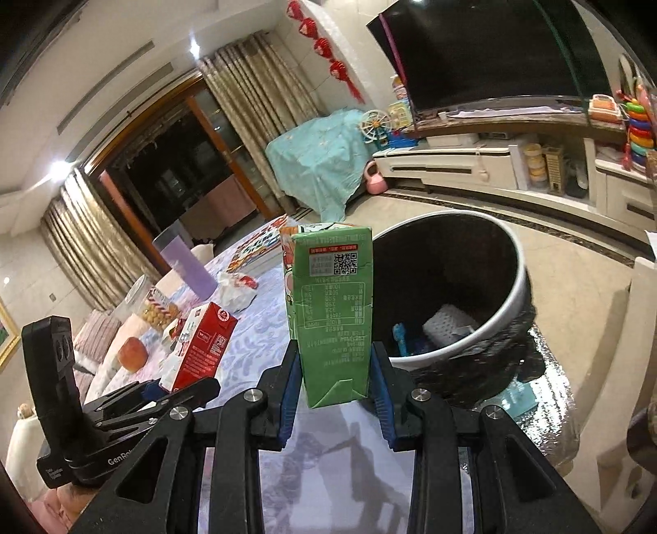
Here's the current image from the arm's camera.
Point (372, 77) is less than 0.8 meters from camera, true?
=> No.
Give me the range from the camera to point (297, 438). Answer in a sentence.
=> I'd estimate 0.177 meters.
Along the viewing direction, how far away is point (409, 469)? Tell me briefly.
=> Estimated at 0.125 meters.
